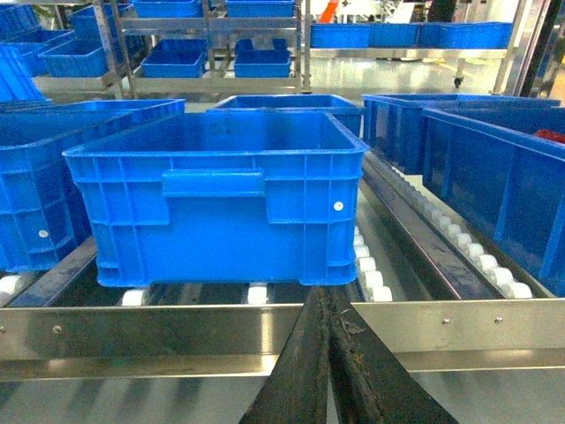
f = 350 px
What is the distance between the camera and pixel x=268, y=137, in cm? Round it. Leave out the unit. 77
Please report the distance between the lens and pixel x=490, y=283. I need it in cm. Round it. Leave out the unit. 46
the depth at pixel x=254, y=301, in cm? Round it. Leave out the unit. 41
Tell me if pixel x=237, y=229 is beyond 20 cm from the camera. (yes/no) yes
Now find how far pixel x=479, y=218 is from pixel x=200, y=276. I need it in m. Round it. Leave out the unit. 0.45
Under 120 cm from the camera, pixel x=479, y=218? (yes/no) yes
